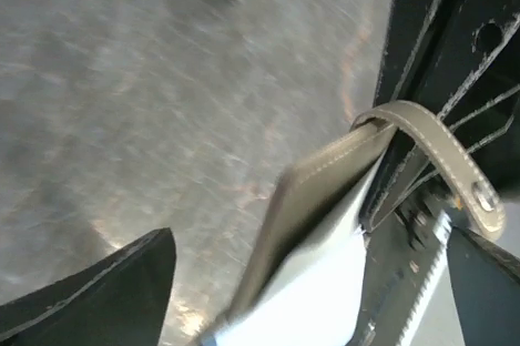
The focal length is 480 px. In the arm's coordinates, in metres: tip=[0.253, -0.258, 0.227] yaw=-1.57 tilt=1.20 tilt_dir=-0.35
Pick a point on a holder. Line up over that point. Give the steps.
Holder: pixel (316, 187)
Spot straight below the gripper: (310, 237)
Error right in the picture ≈ -0.012 m
Error up in the picture ≈ 0.012 m
Picture right, in the arm's axes = (cos(yaw), sin(yaw)) = (cos(-1.57), sin(-1.57)) = (0.001, -1.000)
Picture up, in the arm's axes = (-sin(yaw), cos(yaw)) = (1.000, 0.001)
Move = error right × picture right + error up × picture up = -0.012 × (0.001, -1.000) + 0.012 × (1.000, 0.001) = (0.012, 0.012) m
Goal = tip + move = (0.253, -0.258) + (0.012, 0.012) = (0.265, -0.246) m
Distance to move = √(0.012² + 0.012²) = 0.017 m
Already lined up (within 0.02 m)? 0.017 < 0.02, so yes
